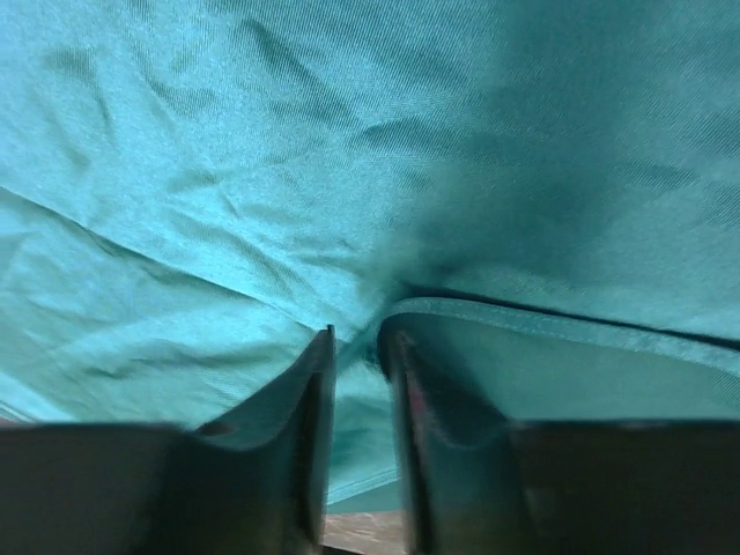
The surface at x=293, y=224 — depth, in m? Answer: 0.151 m
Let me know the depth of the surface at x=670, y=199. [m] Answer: 0.115 m
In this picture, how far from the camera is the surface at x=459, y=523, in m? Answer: 0.061 m
